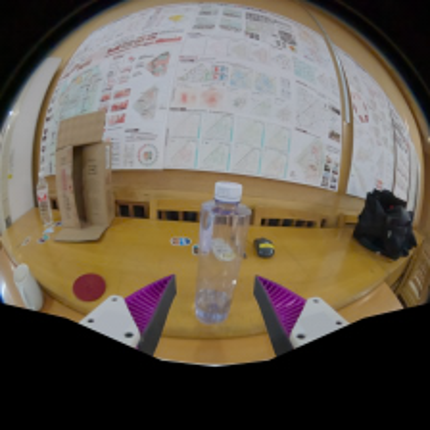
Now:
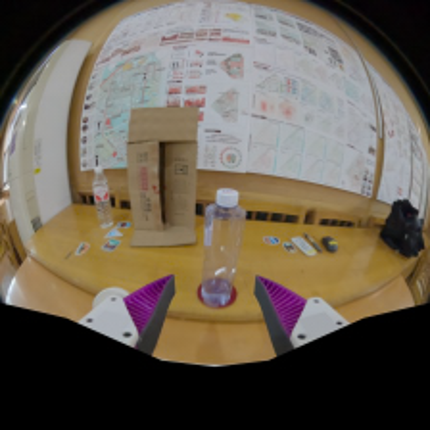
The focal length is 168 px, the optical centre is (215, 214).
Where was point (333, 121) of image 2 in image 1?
[273, 104]
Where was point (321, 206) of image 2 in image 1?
[263, 203]
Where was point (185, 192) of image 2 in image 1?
[96, 191]
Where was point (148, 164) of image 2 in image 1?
[66, 166]
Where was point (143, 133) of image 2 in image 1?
[65, 140]
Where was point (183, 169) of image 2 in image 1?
[94, 169]
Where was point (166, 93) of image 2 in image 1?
[99, 100]
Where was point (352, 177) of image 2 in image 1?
[306, 167]
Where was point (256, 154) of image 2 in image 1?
[174, 149]
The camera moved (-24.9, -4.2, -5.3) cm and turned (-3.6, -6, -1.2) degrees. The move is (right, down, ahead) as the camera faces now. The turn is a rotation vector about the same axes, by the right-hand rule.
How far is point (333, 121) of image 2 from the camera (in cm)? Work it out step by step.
Same point in image 1: (273, 104)
Lens distortion: too large to triangulate
Estimated depth ≈ 53.7 cm
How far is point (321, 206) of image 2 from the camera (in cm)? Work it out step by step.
Same point in image 1: (263, 203)
Lens distortion: too large to triangulate
Estimated depth ≈ 71.5 cm
